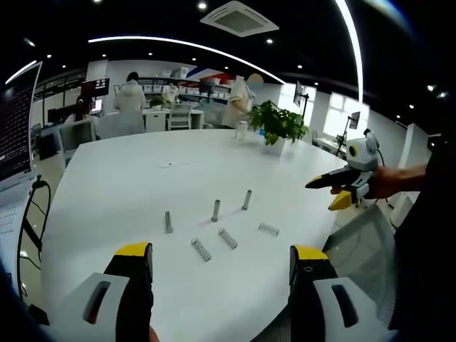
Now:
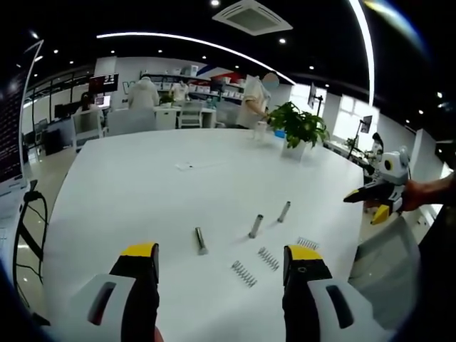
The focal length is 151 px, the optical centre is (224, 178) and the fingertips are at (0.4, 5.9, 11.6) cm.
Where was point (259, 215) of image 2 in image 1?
[217, 200]
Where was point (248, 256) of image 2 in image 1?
[207, 236]
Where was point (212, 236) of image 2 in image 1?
[180, 219]
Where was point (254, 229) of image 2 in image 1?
[214, 213]
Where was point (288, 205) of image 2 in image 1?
[249, 194]
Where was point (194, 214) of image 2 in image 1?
[171, 203]
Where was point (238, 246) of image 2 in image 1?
[200, 228]
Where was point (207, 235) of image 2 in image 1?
[175, 218]
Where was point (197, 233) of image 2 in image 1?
[166, 216]
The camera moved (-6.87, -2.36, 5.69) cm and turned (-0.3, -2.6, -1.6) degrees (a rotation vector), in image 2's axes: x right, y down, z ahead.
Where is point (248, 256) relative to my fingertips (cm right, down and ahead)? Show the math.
Match in image 1: (207, 236)
Lens distortion: too large to triangulate
Estimated depth ≈ 25.3 cm
Right of the camera ≈ 4.5 cm
Down from the camera ≈ 14.8 cm
From the fingertips = (right, down, depth) − fingertips = (4.5, 14.8, 25.3) − (0.4, 5.9, 11.6) = (4.1, 8.9, 13.7) cm
Between the fingers? no
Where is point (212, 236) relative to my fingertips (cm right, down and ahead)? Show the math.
Match in image 1: (180, 219)
Lens distortion: too large to triangulate
Estimated depth ≈ 28.8 cm
Right of the camera ≈ -2.4 cm
Down from the camera ≈ 11.7 cm
From the fingertips = (right, down, depth) − fingertips = (-2.4, 11.7, 28.8) − (0.4, 5.9, 11.6) = (-2.8, 5.8, 17.2) cm
Between the fingers? no
